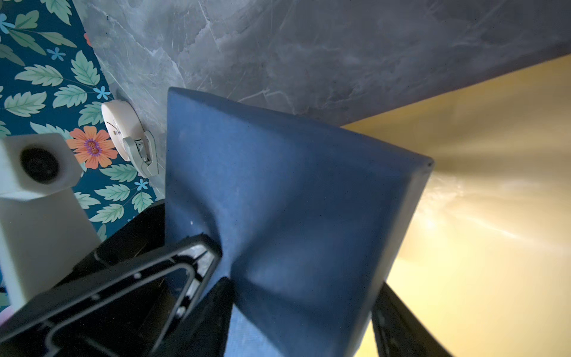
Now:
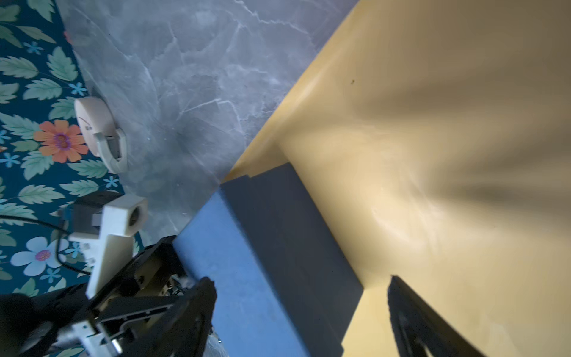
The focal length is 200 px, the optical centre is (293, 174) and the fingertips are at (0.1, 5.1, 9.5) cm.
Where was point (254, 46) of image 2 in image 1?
[322, 15]
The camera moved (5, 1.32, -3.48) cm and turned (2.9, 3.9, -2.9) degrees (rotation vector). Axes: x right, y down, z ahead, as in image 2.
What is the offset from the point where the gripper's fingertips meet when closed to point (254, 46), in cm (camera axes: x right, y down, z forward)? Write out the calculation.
Match in image 1: (322, 15)
Lens distortion: small
Corrected for the turn = (322, 15) rotated by (-2.9, -3.9, 2.9) degrees = (315, 33)
Disparity in x = 315 − 254 = 61 px
Pixels from centre = 315 − 293 = 22 px
Depth = (focal length × move right − pixels from centre × move ahead) ÷ disparity = (200 × 5 − 22 × (-3.48)) ÷ 61 = (1000 − (-76.56)) ÷ 61 = 1076.56 ÷ 61 = 17.6 cm
Right of the camera ≈ -3.5 cm
Down from the camera ≈ -10.5 cm
From the fingertips = (right, down, depth) − fingertips = (-3.5, -10.5, 17.6) − (0.1, 5.1, 9.5) = (-3.6, -15.6, 8.1) cm
Would closing now pinch that exact spot? no
